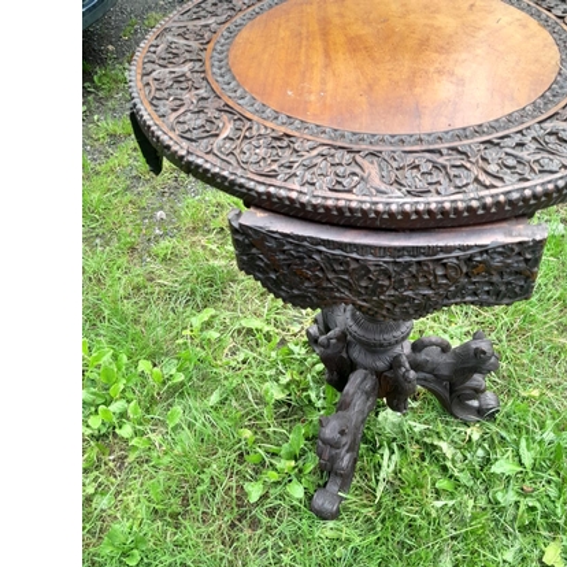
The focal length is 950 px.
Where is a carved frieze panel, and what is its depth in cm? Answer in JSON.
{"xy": [389, 265], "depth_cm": 129.2}
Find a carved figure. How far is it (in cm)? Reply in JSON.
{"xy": [343, 441], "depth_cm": 176.5}
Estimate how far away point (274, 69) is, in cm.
142.4
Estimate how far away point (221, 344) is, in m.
2.23
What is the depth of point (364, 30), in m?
1.47
